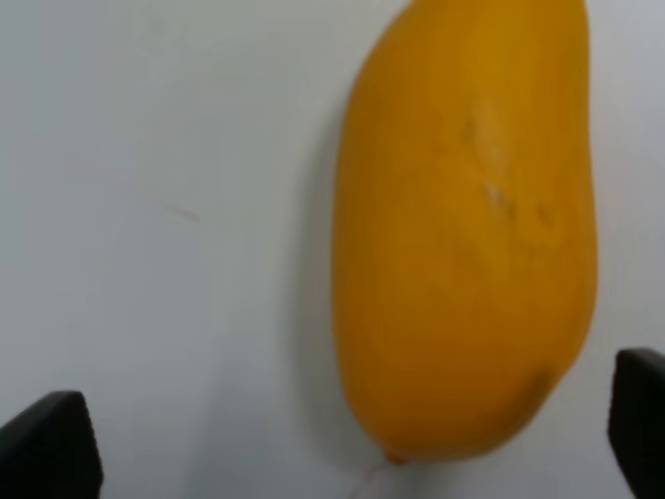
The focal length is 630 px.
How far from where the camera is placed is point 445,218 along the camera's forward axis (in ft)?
0.414

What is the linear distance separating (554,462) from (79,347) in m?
0.142

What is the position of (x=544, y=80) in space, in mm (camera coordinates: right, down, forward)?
(45, -35, 133)

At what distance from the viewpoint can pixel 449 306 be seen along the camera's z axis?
12.5 centimetres

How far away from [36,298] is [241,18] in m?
0.106

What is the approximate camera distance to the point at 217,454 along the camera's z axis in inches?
7.35

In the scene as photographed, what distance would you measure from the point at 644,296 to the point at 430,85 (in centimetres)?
8.9

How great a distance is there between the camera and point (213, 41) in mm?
196

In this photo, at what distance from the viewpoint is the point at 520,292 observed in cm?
12.3

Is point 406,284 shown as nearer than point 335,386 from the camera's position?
Yes

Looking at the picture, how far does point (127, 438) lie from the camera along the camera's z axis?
191mm

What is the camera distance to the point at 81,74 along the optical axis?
0.647 ft

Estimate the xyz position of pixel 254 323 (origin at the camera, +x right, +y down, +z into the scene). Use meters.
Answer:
(-0.023, 0.023, 0.187)

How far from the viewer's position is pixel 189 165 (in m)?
0.196

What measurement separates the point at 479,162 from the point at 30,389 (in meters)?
0.153

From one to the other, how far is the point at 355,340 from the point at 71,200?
11.0 centimetres

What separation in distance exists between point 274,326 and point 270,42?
0.087 m

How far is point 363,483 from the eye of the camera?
182mm

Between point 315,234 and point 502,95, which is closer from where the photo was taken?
point 502,95

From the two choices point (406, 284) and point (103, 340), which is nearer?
point (406, 284)

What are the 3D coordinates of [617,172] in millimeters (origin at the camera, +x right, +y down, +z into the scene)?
(78, -20, 174)
